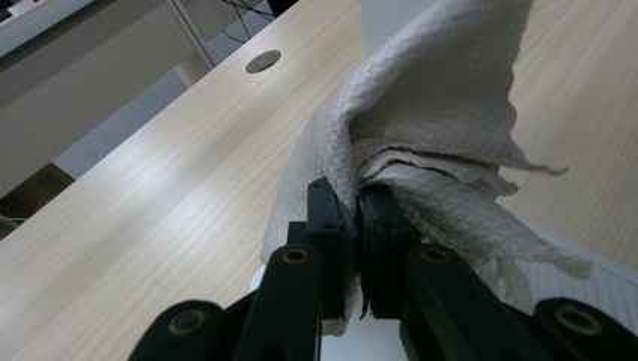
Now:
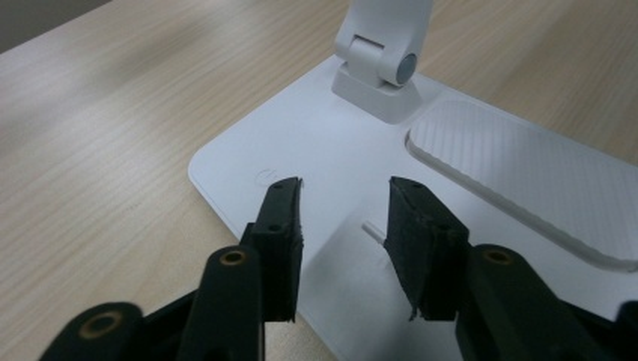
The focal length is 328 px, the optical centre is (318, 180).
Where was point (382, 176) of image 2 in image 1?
hidden
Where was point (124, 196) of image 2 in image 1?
hidden
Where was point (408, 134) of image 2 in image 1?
hidden
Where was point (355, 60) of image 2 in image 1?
hidden
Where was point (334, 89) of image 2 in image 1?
hidden
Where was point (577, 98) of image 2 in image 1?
[607, 185]
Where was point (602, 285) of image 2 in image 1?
out of view
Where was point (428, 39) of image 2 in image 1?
hidden
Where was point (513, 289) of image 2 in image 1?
on the gripper
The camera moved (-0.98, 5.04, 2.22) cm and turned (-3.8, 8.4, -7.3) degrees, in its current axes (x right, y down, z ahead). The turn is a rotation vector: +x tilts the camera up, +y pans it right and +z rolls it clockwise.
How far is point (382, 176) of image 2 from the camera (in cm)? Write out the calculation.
Same point in image 1: hidden, so can't triangulate
Depth ≈ 13.6 cm
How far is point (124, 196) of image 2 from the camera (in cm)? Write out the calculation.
Same point in image 1: hidden, so can't triangulate
Depth ≈ 17.3 cm
